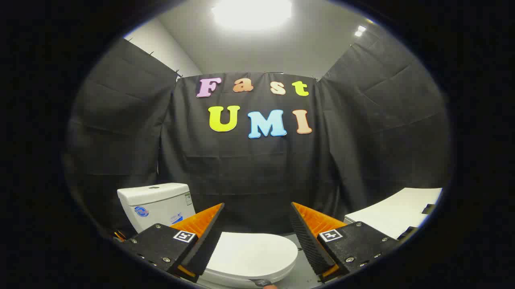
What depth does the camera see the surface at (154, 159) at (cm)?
Approximately 90.1 centimeters.
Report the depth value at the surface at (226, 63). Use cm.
Looks like 185.4 centimeters.
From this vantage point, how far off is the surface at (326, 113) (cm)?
Looks like 120.9 centimeters.
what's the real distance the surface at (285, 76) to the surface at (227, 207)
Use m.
Around 1.857 meters.
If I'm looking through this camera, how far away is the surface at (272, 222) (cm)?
I'd say 107.7 centimeters.
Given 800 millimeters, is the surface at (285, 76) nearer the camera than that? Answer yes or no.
No
